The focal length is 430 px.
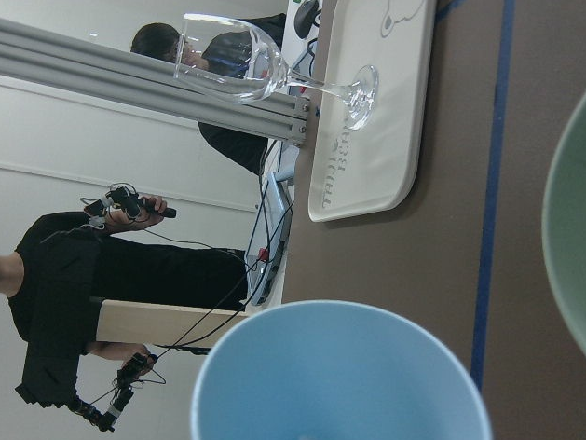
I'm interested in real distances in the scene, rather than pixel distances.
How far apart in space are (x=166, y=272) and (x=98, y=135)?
1.189 meters

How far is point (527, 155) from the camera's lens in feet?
0.800

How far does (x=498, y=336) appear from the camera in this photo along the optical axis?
242 mm

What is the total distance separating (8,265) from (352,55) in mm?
1440

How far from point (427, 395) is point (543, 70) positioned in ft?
0.630

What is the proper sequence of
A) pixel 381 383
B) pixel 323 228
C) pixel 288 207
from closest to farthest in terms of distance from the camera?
pixel 381 383
pixel 323 228
pixel 288 207

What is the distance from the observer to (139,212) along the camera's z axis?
121.4 centimetres

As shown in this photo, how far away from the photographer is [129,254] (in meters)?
1.528

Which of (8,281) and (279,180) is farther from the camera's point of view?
(8,281)

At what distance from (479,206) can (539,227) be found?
0.049 metres

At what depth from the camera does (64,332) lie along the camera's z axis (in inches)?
41.74

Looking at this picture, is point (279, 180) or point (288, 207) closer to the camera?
point (288, 207)

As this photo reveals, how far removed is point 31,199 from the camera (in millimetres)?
2177

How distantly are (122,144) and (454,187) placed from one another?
92.05 inches

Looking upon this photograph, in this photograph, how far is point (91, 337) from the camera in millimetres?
1081

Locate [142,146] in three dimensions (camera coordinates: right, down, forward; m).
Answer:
(-0.832, -0.403, 2.393)

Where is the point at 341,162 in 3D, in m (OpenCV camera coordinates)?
(0.055, -0.065, 0.494)

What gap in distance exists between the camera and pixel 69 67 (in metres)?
0.548

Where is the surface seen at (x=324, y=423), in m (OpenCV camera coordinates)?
(0.014, 0.089, 0.187)

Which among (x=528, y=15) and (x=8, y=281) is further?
(x=8, y=281)

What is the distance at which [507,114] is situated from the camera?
0.866 ft

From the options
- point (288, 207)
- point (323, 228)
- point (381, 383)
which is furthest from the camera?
point (288, 207)

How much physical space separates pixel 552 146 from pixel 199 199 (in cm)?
233.9
